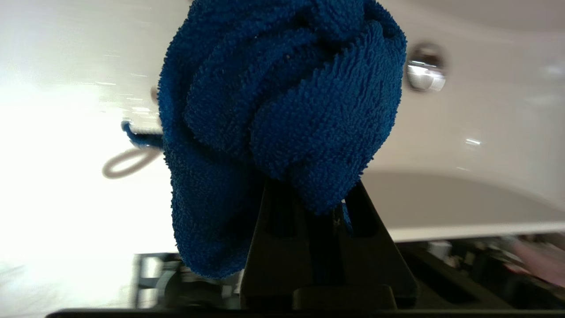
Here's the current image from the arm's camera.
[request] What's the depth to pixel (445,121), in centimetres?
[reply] 47.9 cm
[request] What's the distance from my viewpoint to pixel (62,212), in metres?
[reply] 0.245 m
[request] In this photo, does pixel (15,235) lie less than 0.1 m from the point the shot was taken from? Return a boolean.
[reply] false
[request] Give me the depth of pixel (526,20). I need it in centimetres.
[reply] 44.7 cm
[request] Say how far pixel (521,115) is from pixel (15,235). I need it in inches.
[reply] 27.7 in
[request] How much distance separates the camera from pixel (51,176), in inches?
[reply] 9.3 in
